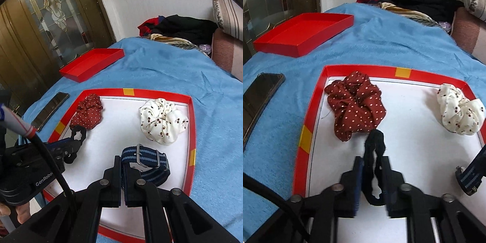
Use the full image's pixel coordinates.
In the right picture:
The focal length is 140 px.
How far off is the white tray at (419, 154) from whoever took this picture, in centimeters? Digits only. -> 15.2
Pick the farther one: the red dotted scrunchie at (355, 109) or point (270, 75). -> point (270, 75)
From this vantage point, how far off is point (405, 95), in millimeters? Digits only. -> 202
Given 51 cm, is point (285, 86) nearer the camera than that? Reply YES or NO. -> YES
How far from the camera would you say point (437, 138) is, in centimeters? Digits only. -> 16.6
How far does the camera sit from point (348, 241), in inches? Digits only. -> 3.9
